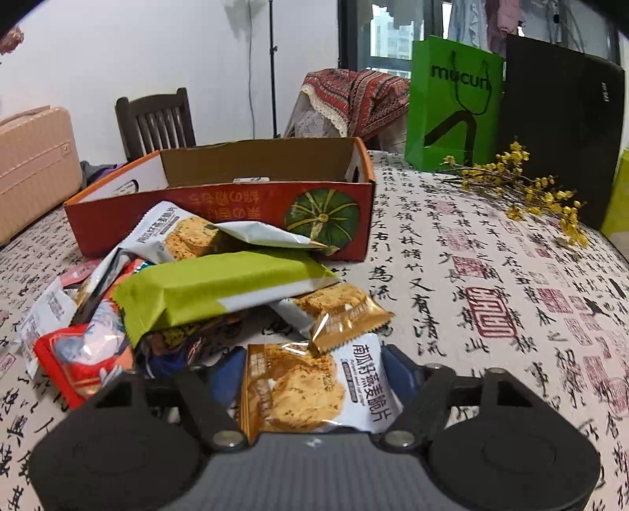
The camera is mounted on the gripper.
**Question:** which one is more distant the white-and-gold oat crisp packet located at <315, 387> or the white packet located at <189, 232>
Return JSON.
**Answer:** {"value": "white packet"}

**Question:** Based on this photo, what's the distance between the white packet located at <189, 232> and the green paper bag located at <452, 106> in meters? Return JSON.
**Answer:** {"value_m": 0.488}

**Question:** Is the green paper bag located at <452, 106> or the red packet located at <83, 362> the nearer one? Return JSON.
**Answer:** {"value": "red packet"}

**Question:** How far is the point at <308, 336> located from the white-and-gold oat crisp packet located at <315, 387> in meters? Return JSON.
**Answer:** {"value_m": 0.054}

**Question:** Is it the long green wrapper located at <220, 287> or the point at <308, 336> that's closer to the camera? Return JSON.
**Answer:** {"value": "long green wrapper located at <220, 287>"}

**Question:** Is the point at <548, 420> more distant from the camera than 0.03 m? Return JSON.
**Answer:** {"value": true}

